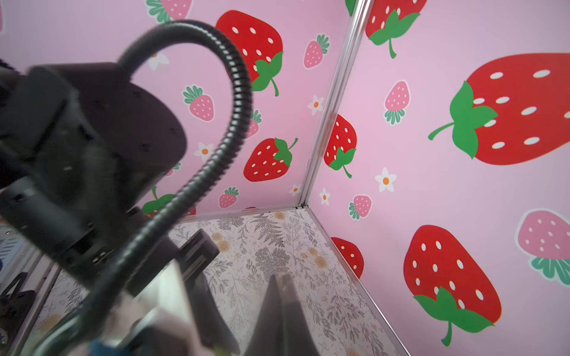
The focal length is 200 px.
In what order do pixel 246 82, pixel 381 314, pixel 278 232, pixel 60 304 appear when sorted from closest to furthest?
pixel 246 82, pixel 60 304, pixel 381 314, pixel 278 232

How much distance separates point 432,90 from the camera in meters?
0.431

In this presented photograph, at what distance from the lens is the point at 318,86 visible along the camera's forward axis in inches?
25.64

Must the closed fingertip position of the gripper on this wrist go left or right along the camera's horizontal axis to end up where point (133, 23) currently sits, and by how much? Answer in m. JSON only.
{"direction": "left", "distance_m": 0.312}

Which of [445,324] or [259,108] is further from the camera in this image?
[259,108]

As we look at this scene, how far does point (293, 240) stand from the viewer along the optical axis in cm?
67.7

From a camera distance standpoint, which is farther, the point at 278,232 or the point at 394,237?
the point at 278,232

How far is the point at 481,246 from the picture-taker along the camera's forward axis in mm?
363

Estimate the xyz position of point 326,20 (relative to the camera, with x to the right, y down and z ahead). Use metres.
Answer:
(0.123, -0.403, 0.558)

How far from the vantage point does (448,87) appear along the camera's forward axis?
0.404 meters

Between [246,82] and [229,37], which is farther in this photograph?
[229,37]

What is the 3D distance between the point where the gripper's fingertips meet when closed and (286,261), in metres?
0.541

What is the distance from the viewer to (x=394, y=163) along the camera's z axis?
1.687 ft

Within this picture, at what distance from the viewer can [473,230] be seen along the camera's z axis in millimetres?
373

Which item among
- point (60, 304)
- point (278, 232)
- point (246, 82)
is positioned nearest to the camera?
point (246, 82)

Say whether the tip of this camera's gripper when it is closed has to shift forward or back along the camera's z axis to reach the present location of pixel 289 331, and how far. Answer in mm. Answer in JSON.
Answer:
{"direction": "back", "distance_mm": 32}

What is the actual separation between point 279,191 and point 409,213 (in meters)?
0.468

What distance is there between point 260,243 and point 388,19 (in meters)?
0.683

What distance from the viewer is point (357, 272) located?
2.071ft

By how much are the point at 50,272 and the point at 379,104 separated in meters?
0.882

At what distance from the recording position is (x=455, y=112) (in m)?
0.395

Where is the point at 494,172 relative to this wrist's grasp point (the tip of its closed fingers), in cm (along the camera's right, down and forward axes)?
(37.0, -5.4, 25.1)

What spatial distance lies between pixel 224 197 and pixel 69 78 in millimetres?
655

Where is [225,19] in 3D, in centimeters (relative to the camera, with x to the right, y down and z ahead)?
(-13.4, -34.2, 47.2)

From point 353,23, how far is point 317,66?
144 millimetres

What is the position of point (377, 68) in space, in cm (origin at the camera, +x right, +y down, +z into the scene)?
(26.4, -27.2, 55.0)

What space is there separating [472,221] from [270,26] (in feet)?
1.977
